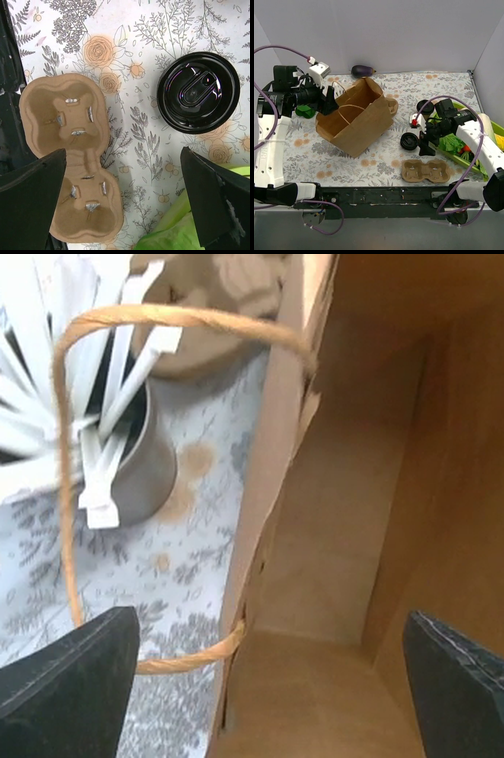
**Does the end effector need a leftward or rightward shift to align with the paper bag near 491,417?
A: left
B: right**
B

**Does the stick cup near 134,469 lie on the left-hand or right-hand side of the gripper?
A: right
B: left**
B

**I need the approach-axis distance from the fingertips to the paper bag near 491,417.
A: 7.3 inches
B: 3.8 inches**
A

